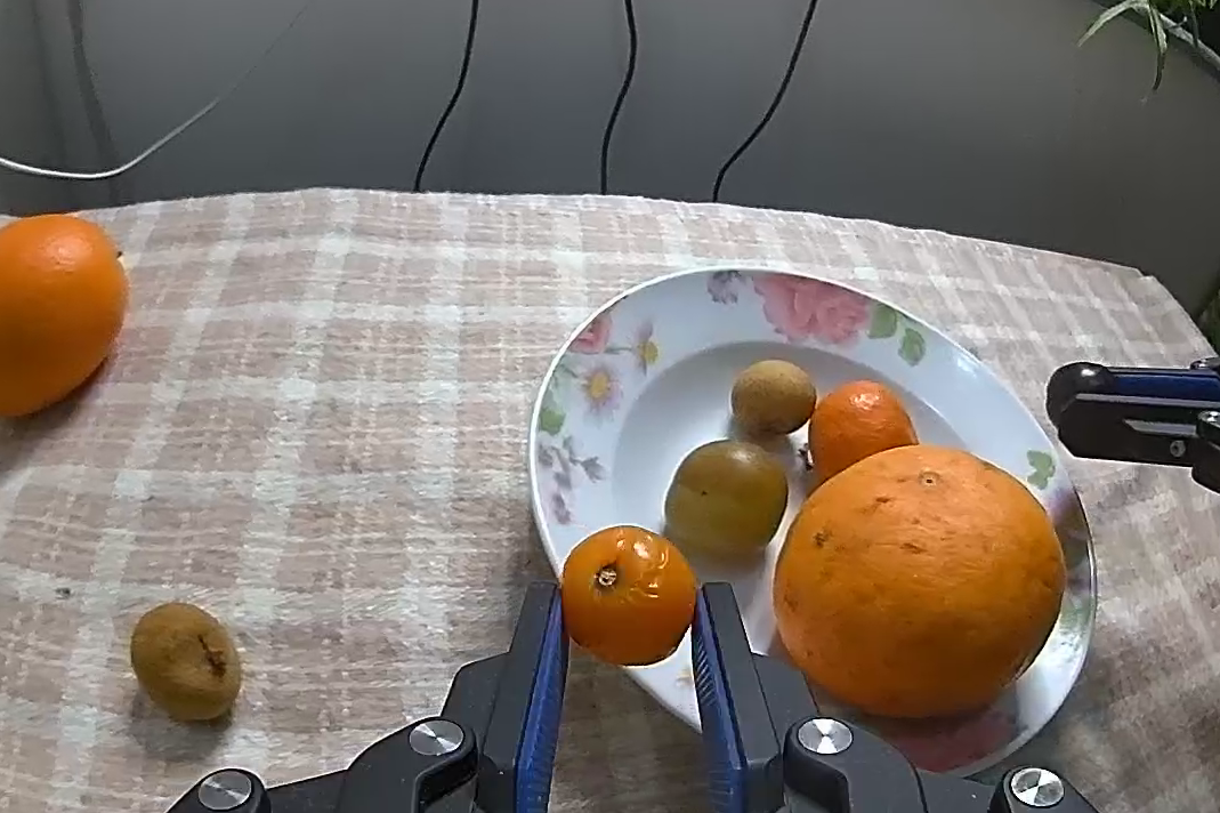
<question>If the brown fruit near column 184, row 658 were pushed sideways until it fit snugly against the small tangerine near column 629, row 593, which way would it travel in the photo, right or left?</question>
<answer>right</answer>
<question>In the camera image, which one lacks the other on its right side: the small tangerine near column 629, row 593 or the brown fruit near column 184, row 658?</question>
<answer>the small tangerine</answer>
